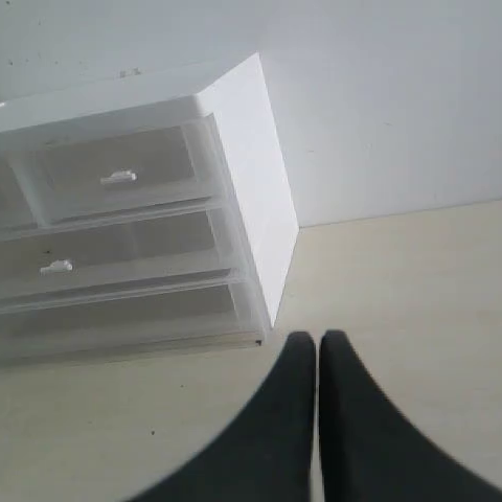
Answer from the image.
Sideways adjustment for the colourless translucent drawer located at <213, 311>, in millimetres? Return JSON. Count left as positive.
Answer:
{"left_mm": 98}
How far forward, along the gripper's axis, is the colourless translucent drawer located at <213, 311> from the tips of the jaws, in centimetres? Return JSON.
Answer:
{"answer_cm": 33.6}
